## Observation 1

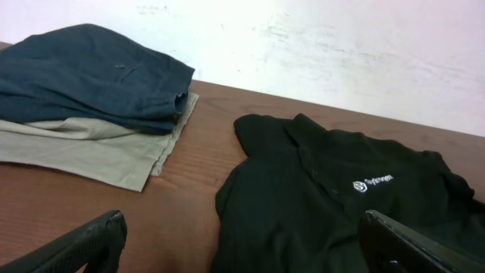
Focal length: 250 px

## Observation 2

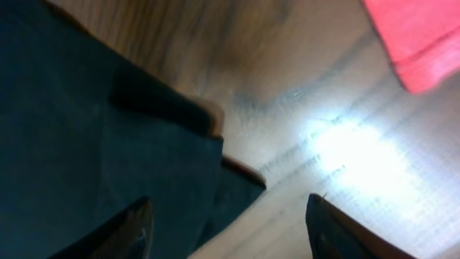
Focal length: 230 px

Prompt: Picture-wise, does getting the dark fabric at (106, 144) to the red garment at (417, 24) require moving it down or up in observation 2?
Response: up

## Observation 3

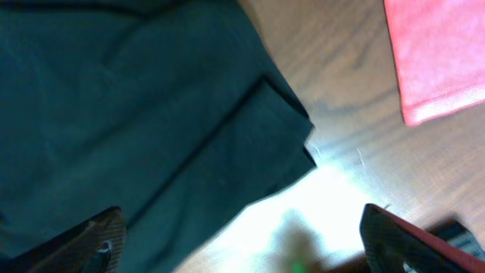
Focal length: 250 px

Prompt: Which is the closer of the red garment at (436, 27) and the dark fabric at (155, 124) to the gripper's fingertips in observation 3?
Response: the dark fabric

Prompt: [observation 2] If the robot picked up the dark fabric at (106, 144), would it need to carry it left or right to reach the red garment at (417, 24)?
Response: right

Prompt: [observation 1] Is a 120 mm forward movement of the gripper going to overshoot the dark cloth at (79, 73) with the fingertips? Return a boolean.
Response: false

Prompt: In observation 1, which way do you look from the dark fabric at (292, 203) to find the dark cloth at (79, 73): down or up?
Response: up

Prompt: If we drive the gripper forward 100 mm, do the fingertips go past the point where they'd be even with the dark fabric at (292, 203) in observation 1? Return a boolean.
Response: false

